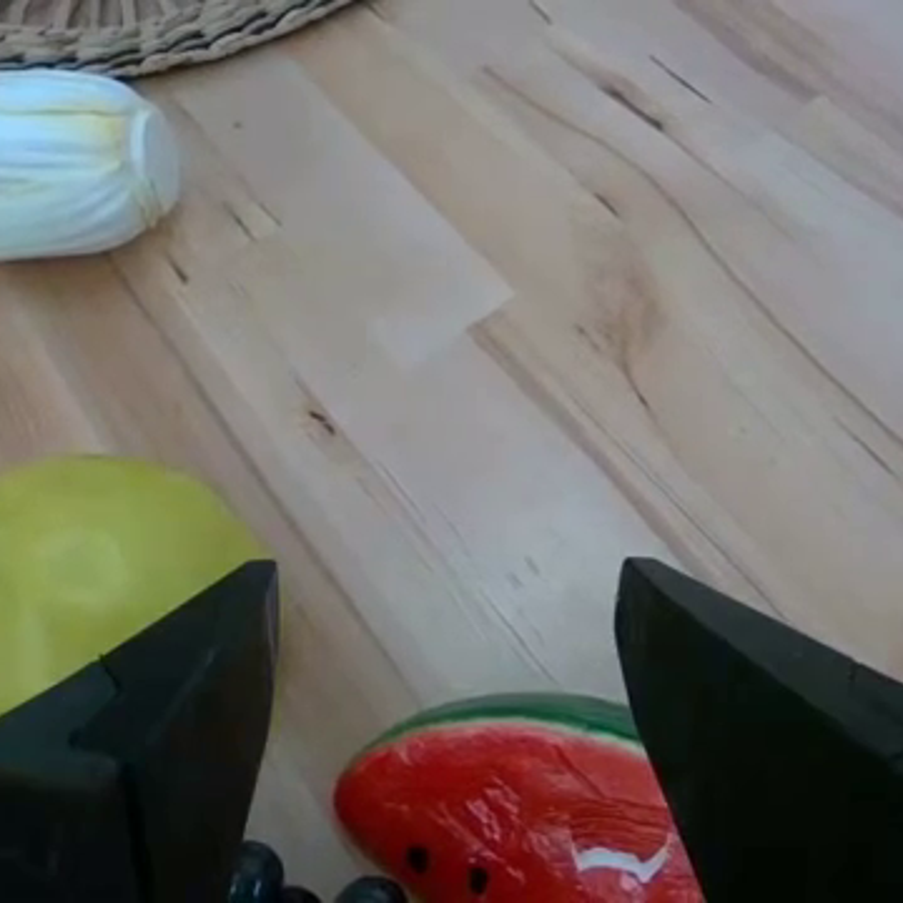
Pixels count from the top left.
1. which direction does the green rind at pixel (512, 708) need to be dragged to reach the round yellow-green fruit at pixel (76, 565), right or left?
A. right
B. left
B
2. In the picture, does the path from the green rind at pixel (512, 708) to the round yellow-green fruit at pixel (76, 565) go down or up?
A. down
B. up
B
